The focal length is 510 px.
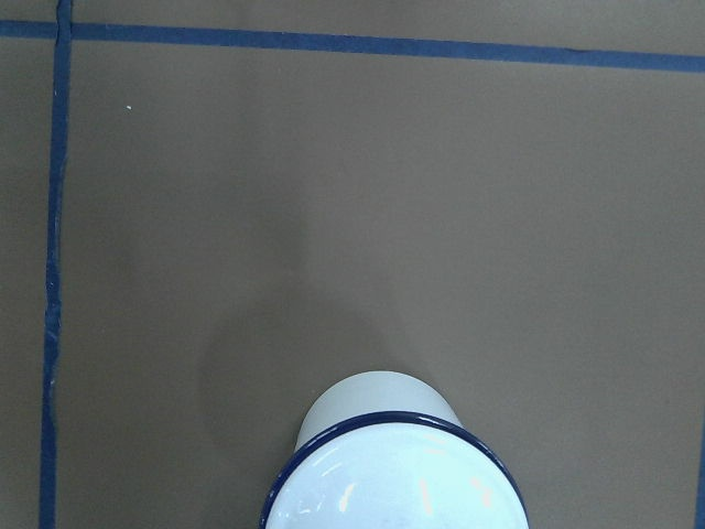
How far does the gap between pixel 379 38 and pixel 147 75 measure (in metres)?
0.136

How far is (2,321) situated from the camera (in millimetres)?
300

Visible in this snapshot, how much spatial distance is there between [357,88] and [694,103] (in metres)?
0.198

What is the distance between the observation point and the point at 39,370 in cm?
30.1

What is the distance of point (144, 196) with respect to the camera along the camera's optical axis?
29.9 cm

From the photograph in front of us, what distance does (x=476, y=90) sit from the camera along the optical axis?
0.978 ft

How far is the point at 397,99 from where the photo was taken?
0.298 meters

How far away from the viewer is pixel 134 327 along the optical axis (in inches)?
11.86

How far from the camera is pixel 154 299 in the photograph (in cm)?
30.1

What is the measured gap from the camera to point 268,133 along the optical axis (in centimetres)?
29.8

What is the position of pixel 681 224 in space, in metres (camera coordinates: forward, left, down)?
(0.301, -0.194, -0.026)

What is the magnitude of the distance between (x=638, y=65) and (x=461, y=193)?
12.7cm

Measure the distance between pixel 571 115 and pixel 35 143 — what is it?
0.312 meters

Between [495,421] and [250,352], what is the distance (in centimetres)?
15.1

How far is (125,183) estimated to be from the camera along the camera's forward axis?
0.298 m

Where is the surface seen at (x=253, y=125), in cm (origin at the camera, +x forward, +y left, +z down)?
(29.8, 5.8, -8.3)

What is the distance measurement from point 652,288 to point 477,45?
176 millimetres

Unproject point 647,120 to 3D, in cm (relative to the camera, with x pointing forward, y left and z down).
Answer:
(29.9, -17.2, -8.6)
